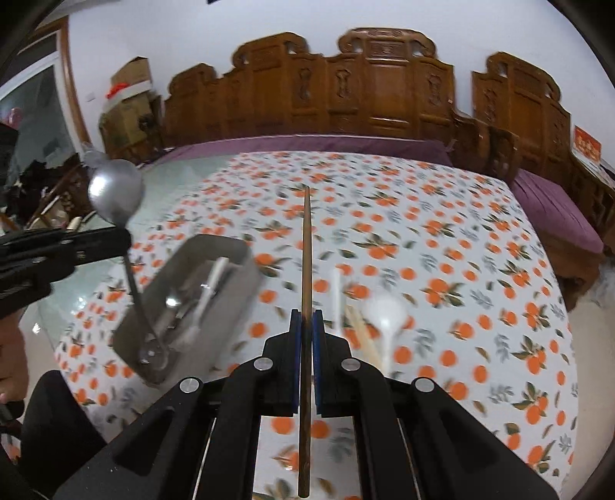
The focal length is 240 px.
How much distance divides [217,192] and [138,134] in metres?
1.665

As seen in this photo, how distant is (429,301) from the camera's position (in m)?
0.262

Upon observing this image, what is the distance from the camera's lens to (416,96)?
88.9 cm

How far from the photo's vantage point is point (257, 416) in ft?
0.198

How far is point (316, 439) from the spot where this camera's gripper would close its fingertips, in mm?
135

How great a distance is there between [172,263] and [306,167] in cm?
41.3

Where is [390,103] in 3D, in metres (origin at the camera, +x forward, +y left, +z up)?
(0.964, -0.432, 0.799)

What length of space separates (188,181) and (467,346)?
30.26 inches

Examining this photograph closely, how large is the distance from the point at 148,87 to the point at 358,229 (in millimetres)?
2235

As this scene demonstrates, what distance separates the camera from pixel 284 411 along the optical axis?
0.067 metres

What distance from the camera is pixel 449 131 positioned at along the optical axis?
0.908 metres

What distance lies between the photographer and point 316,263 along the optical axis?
0.329 m

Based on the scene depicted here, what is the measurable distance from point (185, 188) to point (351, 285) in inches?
21.96

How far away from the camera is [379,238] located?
0.352 meters

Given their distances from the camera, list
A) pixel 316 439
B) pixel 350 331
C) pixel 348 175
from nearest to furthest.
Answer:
1. pixel 316 439
2. pixel 350 331
3. pixel 348 175

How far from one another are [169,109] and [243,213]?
1.838m

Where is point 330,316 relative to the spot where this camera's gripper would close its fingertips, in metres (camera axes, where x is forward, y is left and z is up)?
(0.139, -0.027, -0.030)

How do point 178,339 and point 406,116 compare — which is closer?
point 178,339

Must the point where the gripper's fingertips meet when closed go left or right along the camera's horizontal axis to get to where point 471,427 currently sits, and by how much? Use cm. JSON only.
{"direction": "right", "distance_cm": 4.7}

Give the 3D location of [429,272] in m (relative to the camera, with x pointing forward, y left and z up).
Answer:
(0.294, -0.170, -0.017)

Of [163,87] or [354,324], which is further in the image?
[163,87]

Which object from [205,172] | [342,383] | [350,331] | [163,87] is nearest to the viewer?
[342,383]

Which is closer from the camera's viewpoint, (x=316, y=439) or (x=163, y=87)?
(x=316, y=439)

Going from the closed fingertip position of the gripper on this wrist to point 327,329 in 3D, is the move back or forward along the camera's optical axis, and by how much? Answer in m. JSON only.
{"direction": "forward", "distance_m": 0.127}

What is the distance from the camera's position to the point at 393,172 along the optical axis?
1.674 feet

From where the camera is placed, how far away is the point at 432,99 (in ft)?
2.831

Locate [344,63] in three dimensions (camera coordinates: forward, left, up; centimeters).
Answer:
(92.8, -20.6, 104.5)
